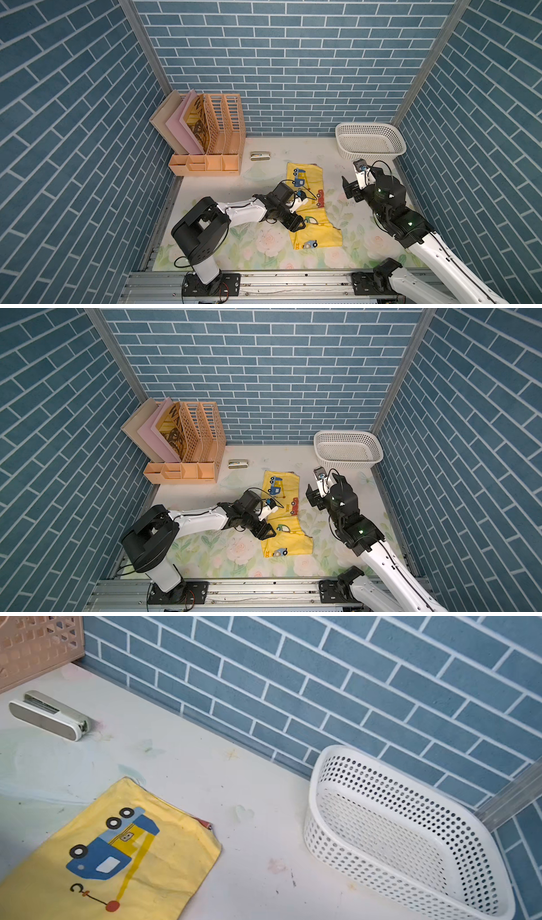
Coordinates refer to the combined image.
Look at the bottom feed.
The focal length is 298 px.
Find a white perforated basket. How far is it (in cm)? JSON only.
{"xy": [406, 846], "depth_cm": 58.8}
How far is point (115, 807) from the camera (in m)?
0.428
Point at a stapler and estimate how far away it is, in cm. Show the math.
Position in the image: (50, 715)
Edge pixels: (44, 730), (57, 700)
Span in pixels = √((57 - 44)² + (730 - 700)²) = 33 px
Actual span ≈ 4.9 cm
Depth = focal length · actual span / span in pixels = 298 · 4.9 / 33 = 44.2 cm
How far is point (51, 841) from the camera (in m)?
0.367
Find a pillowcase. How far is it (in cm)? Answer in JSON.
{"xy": [116, 883], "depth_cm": 36.2}
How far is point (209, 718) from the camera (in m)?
0.652
